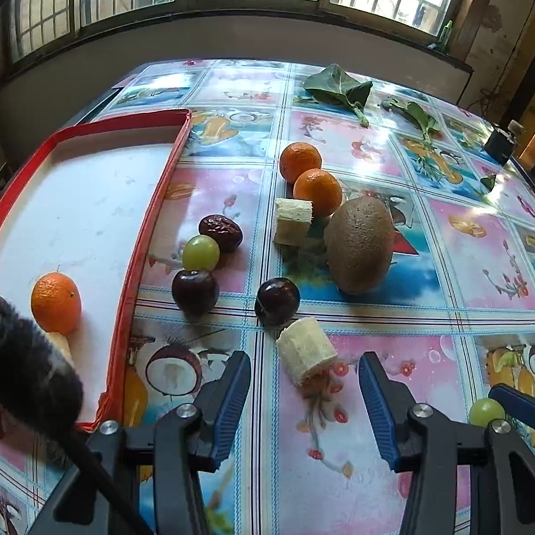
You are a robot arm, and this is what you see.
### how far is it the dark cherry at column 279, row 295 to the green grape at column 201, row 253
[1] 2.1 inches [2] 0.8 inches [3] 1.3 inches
[1] 2.1 inches

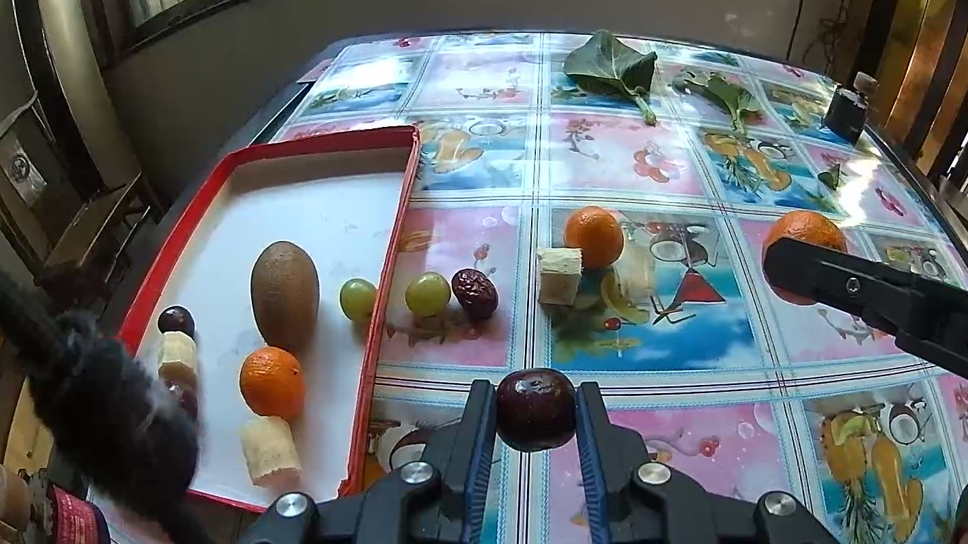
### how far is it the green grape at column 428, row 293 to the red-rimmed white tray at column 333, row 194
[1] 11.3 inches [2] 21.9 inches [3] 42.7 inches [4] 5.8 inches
[4] 5.8 inches

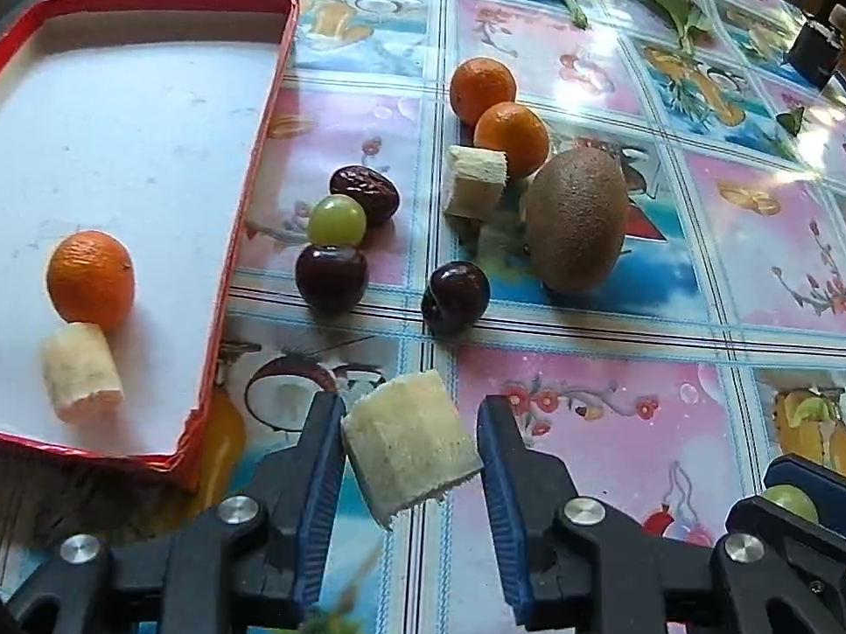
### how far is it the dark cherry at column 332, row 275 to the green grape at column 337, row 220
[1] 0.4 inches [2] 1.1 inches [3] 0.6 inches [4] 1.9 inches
[2] 1.1 inches

